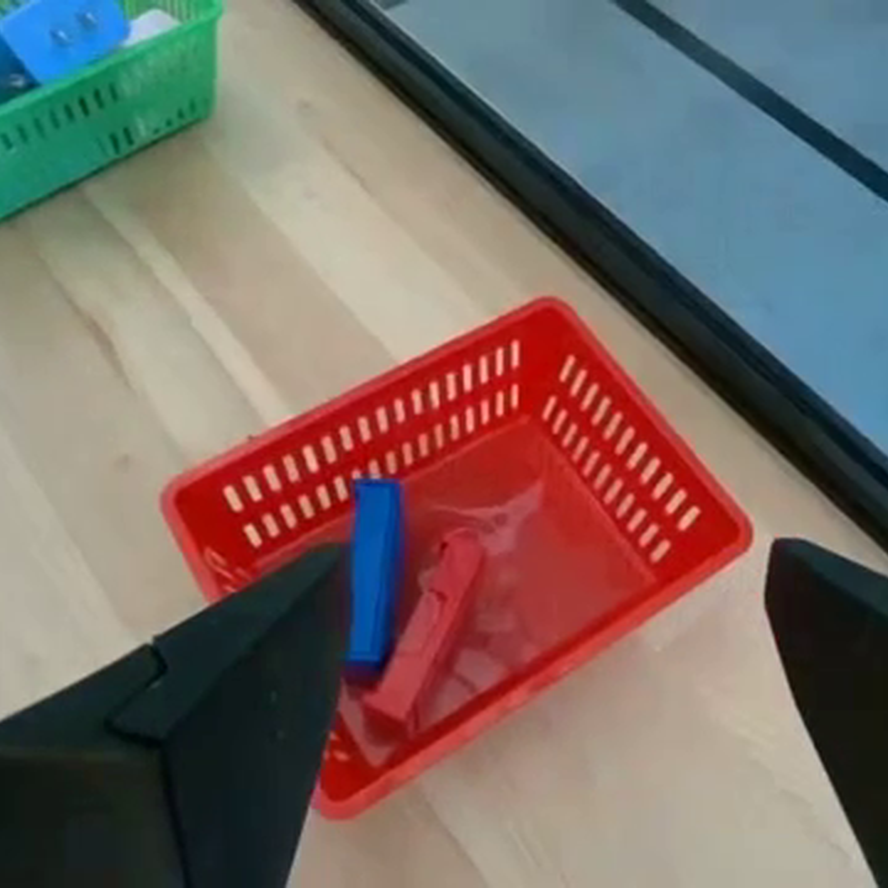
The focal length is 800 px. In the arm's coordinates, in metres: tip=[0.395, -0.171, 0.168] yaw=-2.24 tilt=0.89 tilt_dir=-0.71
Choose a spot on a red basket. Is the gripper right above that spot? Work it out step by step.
Red basket: at (534, 455)
Where the gripper would land: (499, 769)
Gap right in the image ≈ 0.013 m
Gap up in the image ≈ 0.116 m
Image right, in the arm's axes = (cos(yaw), sin(yaw)) = (cos(-2.24), sin(-2.24)) = (-0.620, -0.784)
Image up, in the arm's axes = (-sin(yaw), cos(yaw)) = (0.784, -0.620)
Move = gap right × image right + gap up × image up = 0.013 × (-0.620, -0.784) + 0.116 × (0.784, -0.620) = (0.083, -0.082) m
New position = tip + move = (0.395, -0.171) + (0.083, -0.082) = (0.478, -0.253) m
Length of the move = √(0.083² + (-0.082)²) = 0.117 m
Lined up (within 0.02 m)? 0.117 ≥ 0.02, so no
